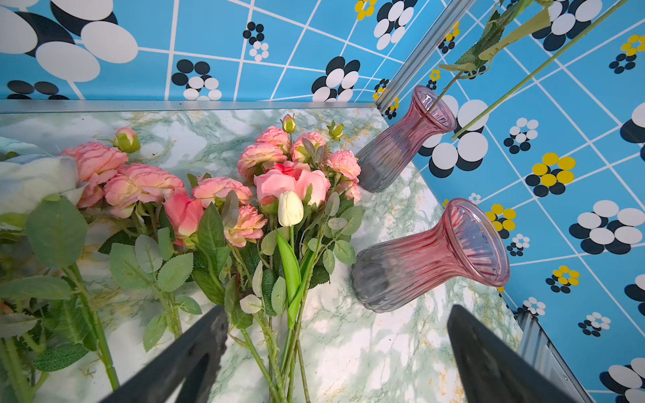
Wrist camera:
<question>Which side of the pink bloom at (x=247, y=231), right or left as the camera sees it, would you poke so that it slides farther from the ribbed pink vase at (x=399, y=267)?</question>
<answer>Right.</answer>
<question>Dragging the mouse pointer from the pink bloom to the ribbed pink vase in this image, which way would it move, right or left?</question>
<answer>Right.</answer>
